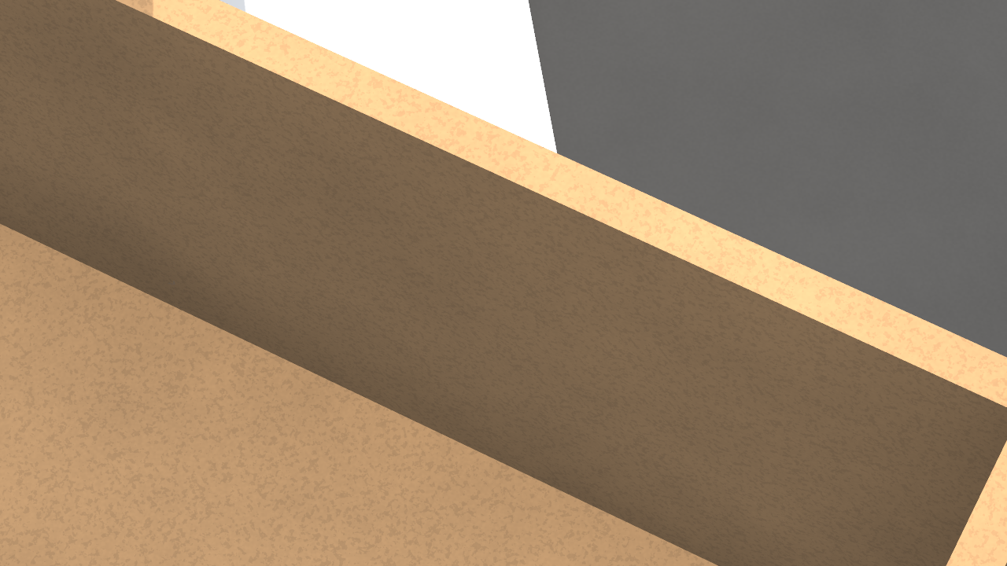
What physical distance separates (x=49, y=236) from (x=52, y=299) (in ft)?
0.043

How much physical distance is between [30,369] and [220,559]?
0.189 feet

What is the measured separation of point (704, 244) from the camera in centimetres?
53.5

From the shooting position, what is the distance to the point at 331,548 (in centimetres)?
63.5

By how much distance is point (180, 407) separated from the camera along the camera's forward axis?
0.648 m

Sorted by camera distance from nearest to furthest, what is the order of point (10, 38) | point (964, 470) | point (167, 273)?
1. point (964, 470)
2. point (10, 38)
3. point (167, 273)

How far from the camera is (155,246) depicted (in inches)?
25.08

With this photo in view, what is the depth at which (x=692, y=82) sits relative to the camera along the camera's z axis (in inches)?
27.17

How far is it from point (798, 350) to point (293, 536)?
137 mm

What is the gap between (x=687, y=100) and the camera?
68.8 centimetres

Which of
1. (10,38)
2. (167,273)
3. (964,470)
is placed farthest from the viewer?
(167,273)

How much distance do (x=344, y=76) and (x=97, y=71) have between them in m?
0.057

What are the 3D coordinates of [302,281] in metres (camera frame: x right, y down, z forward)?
(-0.039, 0.000, 0.617)

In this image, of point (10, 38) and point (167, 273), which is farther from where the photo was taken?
point (167, 273)

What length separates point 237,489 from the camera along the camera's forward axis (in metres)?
0.640

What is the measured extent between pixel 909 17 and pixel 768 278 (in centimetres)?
18.1

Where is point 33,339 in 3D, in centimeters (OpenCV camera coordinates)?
(-9.6, 1.2, 65.5)

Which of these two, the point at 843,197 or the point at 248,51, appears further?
the point at 843,197

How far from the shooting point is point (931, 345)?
20.76 inches

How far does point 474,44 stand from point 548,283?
13.7 centimetres

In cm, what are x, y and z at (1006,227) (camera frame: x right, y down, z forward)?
(10.6, -1.2, 67.5)

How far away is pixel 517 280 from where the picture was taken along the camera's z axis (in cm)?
57.1

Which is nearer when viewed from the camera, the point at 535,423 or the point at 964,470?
the point at 964,470
